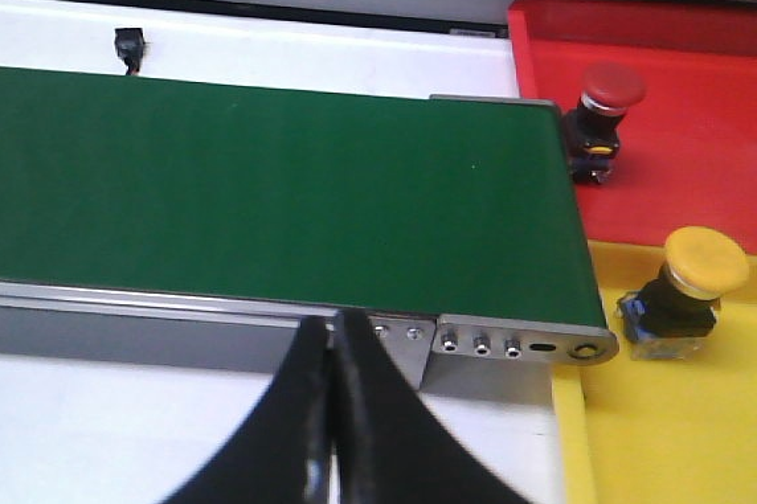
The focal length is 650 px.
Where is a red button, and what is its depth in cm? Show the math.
Position in the image: (612, 84)
Opposite edges: (584, 85), (643, 85)
Apparent span = 643 - 584 = 59 px
Real span ≈ 3.4 cm
Distance = focal length * real span / apparent span = 650 * 3.4 / 59 = 37.5 cm
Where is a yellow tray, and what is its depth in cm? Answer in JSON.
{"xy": [658, 434], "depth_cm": 32.7}
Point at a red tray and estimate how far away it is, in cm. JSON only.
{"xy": [687, 156], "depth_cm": 46.2}
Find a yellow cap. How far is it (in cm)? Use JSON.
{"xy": [708, 265], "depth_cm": 30.6}
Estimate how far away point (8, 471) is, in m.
0.311
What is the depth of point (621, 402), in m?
0.338
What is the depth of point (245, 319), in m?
0.301
